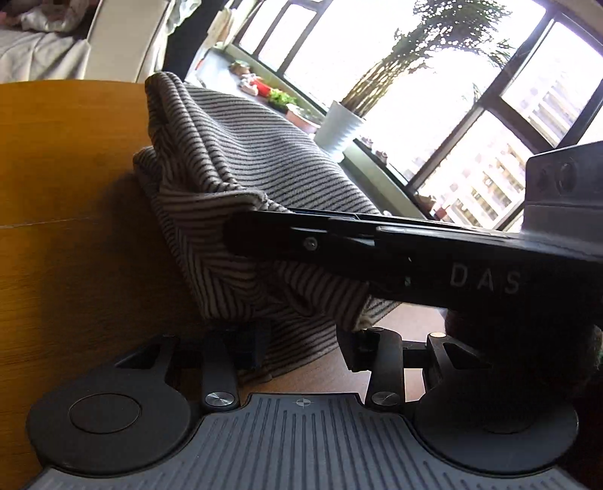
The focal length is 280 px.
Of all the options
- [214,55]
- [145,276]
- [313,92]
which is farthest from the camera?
[214,55]

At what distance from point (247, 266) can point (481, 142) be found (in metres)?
2.111

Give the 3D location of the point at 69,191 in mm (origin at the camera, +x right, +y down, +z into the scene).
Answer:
(-157, -38, 138)

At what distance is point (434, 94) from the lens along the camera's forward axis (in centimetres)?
171.0

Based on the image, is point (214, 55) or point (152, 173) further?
point (214, 55)

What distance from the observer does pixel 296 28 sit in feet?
8.375

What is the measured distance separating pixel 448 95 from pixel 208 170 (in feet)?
7.159

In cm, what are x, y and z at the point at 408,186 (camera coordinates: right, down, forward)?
(81.3, -47.5, 201.6)

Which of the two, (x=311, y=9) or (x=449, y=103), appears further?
(x=311, y=9)

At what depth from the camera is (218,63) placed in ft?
9.141

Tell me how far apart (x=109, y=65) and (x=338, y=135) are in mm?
1615

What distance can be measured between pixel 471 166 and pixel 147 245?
210.5 centimetres

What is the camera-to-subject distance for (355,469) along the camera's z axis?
0.041 meters

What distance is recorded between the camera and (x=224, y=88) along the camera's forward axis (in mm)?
2195

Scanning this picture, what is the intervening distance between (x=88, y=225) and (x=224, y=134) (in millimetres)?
101

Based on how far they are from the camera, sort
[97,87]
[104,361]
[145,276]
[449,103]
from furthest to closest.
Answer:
[449,103] → [97,87] → [145,276] → [104,361]

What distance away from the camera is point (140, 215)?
0.162 meters

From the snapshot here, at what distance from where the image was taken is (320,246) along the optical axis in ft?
0.296

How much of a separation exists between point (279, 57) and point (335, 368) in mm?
3550

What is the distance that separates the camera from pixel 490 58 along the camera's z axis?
4.149ft

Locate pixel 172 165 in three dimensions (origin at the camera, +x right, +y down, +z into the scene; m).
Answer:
(-0.064, -0.041, 0.123)

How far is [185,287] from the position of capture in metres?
0.147

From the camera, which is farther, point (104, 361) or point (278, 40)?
point (278, 40)
